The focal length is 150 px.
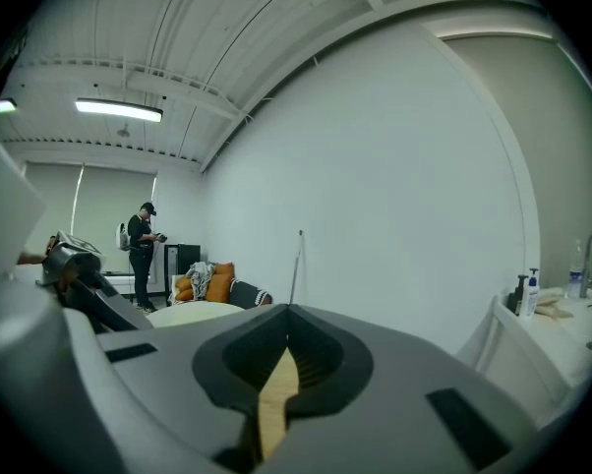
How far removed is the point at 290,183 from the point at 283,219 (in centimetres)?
27.3

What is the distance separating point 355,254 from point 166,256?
2.291 meters

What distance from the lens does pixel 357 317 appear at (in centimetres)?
68.2

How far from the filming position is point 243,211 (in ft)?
4.990

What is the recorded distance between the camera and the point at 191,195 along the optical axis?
2635 millimetres

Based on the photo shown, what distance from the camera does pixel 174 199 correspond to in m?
2.412

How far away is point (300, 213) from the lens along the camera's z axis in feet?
3.197

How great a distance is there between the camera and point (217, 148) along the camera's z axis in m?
2.106

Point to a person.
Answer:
(141, 256)

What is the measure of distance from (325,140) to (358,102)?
317 millimetres

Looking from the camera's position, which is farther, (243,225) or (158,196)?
(158,196)

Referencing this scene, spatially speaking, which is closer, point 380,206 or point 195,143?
point 380,206

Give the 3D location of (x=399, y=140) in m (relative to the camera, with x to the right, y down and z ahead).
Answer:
(0.503, -0.464, 0.558)

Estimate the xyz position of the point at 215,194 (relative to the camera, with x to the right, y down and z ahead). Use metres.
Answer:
(-1.329, -0.708, 2.236)

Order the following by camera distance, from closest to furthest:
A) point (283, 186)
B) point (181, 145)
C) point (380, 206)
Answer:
point (380, 206) → point (283, 186) → point (181, 145)

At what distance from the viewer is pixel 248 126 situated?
163.1 cm

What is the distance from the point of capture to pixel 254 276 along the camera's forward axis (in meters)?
1.338

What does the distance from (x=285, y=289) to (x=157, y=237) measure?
2214mm
